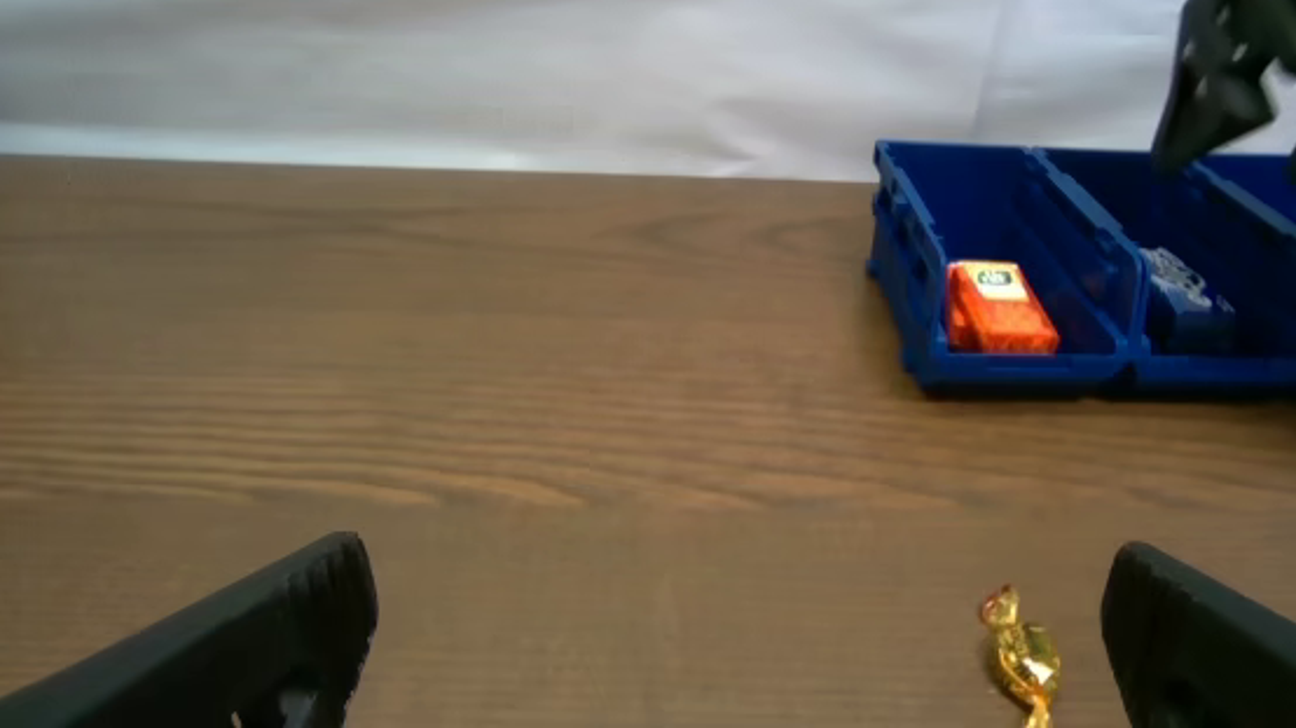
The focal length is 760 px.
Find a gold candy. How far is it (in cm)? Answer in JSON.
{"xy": [1023, 649], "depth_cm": 25.8}
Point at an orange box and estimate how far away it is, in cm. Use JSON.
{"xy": [997, 317], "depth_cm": 37.4}
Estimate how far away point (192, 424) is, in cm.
34.8
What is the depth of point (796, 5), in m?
0.531
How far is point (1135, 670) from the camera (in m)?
0.085
